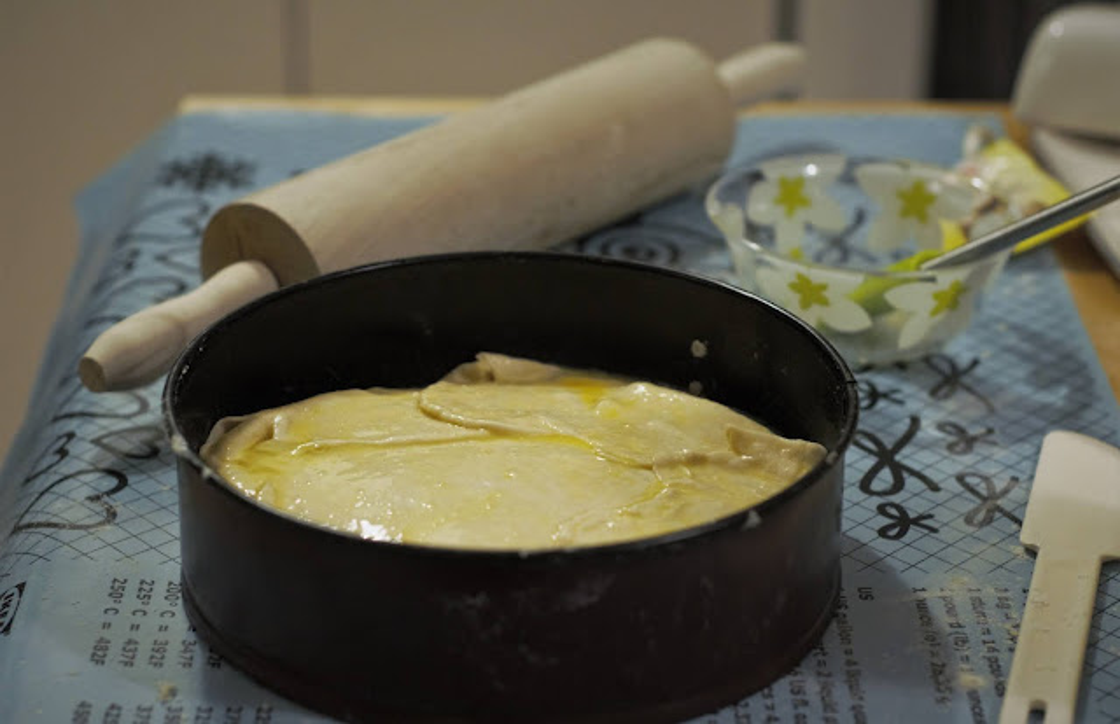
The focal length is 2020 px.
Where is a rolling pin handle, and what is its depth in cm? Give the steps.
Pixel: (168, 329)
Endpoints: (83, 382), (266, 268)
Size in the image = √((266 − 83)² + (382 − 268)²) = 216 px
Real size ≈ 8.2 cm
Distance from the camera = focal length × real size / size in the image = 2020 × 8.2 / 216 = 76.7 cm
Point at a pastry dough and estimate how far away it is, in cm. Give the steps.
Pixel: (508, 459)
Endpoints: (203, 453), (818, 459)
Size in the image = √((818 − 203)² + (459 − 453)²) = 615 px
Real size ≈ 21.1 cm
Distance from the camera = focal length × real size / size in the image = 2020 × 21.1 / 615 = 69.3 cm
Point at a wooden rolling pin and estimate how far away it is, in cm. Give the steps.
Pixel: (468, 186)
Endpoints: (79, 364), (804, 60)
Size in the image = √((804 − 79)² + (364 − 60)²) = 786 px
Real size ≈ 34.8 cm
Distance from the camera = focal length × real size / size in the image = 2020 × 34.8 / 786 = 89.4 cm
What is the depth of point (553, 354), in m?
0.789
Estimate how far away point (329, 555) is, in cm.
59.2
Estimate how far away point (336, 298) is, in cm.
75.1
